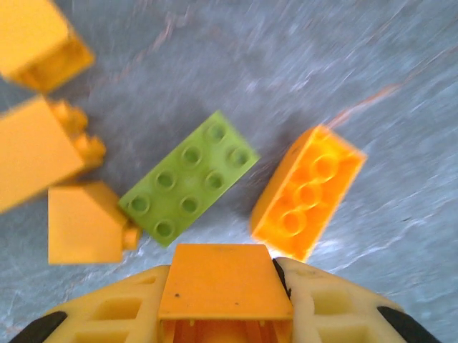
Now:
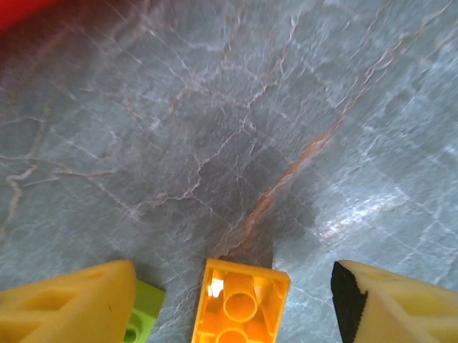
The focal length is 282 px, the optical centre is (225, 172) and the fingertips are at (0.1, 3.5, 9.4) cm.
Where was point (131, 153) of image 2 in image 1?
[268, 41]
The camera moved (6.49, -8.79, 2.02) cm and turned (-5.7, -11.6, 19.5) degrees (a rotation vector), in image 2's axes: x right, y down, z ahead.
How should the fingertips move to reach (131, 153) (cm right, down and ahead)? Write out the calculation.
Match in image 1: (268, 41)
Lens distortion: small
With the camera's turn undone = (268, 41) rotated by (5.7, 11.6, -19.5) degrees = (275, -18)
Shift in y = -18 - 153 = -171 px
Pixels from centre = -18 - 172 = -190 px
Depth = (focal length × move down - pixels from centre × move ahead) / shift = (282 × (-8.79) - (-190) × 2.02) / (-171) = (-2478.78 - (-383.8)) / (-171) = -2094.98 / (-171) = 12.3 cm
Right of the camera = (x - centre x) × depth / focal length = (131 - 225) × 12.3 / 282 = -4.1 cm
Down from the camera = (y - centre y) × depth / focal length = (153 - 172) × 12.3 / 282 = -0.8 cm
From the fingertips = (right, down, depth) - fingertips = (-4.1, -0.8, 12.3) - (0.1, 3.5, 9.4) = (-4.2, -4.3, 2.9) cm
Would closing now pinch that exact spot? no
